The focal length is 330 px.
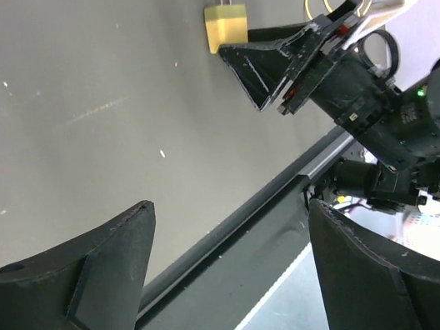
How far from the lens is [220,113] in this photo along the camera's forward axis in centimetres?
37.3

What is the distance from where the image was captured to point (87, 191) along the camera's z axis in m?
0.283

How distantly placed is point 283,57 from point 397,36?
0.544 metres

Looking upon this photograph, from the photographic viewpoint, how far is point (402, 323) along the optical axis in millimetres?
65

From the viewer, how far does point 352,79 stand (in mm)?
270

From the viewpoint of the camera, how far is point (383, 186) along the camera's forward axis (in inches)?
18.68

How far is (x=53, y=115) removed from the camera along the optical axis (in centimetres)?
25.5

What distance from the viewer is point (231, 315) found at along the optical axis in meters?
0.433

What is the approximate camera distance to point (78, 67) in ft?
0.859

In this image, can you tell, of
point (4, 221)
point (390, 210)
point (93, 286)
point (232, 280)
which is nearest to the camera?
point (93, 286)

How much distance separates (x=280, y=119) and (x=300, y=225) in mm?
180

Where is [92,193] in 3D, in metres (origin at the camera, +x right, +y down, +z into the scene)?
(-0.111, 0.025, 0.286)

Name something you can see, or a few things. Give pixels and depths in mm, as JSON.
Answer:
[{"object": "small green light", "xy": [422, 92], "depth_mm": 212}]

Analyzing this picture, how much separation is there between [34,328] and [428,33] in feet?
2.575

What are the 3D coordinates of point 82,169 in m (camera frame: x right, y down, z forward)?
(-0.116, 0.004, 0.278)

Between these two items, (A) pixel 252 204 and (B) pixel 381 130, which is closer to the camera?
(B) pixel 381 130

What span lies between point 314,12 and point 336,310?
18.08 inches

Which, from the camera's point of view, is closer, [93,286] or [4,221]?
[93,286]
